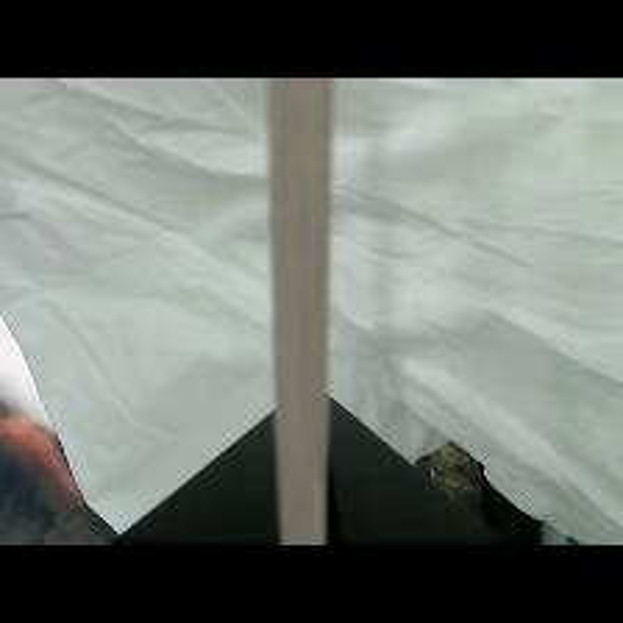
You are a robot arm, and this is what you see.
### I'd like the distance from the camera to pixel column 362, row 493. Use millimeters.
About 123 millimeters.

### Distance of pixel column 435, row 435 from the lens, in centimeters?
About 21.3 centimeters.

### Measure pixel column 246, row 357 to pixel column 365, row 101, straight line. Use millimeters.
About 90 millimeters.

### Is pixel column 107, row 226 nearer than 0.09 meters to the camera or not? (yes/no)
No.

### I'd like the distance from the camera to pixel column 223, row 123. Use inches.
About 8.4 inches.

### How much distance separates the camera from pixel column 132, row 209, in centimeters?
About 22.4 centimeters.

